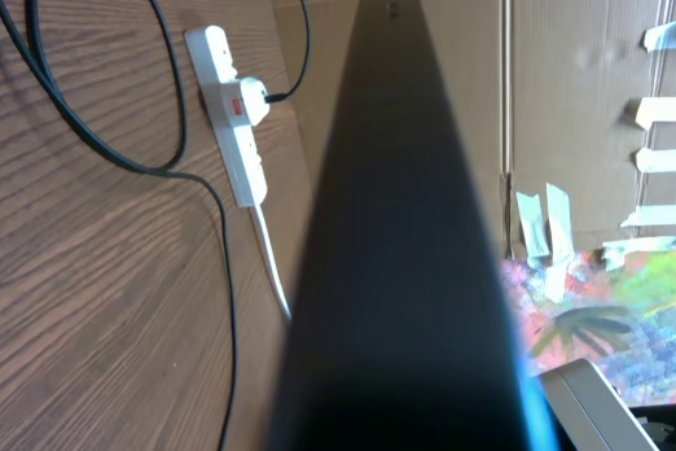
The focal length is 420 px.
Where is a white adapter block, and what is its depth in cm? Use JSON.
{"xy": [232, 96], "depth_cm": 44.7}
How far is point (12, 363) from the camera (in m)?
0.217
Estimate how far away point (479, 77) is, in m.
0.843
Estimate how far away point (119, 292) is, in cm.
30.0
